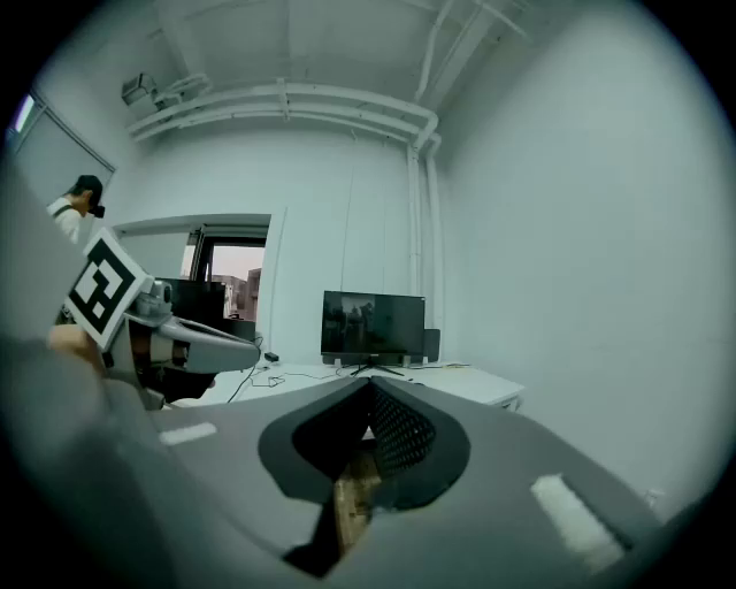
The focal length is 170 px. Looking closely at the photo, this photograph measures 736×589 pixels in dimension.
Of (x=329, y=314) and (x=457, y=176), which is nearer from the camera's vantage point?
(x=329, y=314)

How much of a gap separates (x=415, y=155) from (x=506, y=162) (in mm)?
853

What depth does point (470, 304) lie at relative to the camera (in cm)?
117.0

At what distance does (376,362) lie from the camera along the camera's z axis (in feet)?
3.423

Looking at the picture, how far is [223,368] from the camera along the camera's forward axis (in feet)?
0.421

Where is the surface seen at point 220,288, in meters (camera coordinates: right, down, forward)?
(-0.817, -0.019, 0.772)

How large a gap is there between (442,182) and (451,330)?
1380 millimetres

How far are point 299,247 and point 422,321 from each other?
95.1 centimetres

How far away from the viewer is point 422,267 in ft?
4.302

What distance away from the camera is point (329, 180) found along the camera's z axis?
1.234 meters

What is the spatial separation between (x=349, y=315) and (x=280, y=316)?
49.2cm

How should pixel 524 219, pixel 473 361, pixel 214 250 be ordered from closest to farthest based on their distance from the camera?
pixel 524 219 → pixel 473 361 → pixel 214 250

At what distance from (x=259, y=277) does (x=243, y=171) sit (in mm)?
917

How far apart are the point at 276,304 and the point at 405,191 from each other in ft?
4.467

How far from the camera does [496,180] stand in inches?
35.88

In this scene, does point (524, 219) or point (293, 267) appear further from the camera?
point (293, 267)

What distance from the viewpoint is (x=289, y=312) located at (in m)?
1.081

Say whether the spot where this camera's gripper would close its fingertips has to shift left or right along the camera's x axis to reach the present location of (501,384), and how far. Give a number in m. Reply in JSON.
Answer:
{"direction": "right", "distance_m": 0.691}

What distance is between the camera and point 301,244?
1145 millimetres

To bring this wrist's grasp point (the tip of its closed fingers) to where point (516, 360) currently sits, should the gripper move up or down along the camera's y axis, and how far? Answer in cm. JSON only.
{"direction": "down", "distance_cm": 33.0}

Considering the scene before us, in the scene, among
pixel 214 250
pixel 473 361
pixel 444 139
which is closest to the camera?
pixel 473 361

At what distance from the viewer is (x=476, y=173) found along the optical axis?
1085 millimetres

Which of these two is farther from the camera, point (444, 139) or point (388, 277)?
point (444, 139)

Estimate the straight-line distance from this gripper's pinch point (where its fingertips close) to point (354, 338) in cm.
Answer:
86.6

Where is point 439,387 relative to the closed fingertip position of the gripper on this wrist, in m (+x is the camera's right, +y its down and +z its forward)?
(0.346, 0.414, 0.650)

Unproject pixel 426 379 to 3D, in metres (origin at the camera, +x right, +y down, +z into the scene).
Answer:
(0.301, 0.474, 0.862)

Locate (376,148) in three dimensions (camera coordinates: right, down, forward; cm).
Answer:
(5.7, -134.6, 136.7)
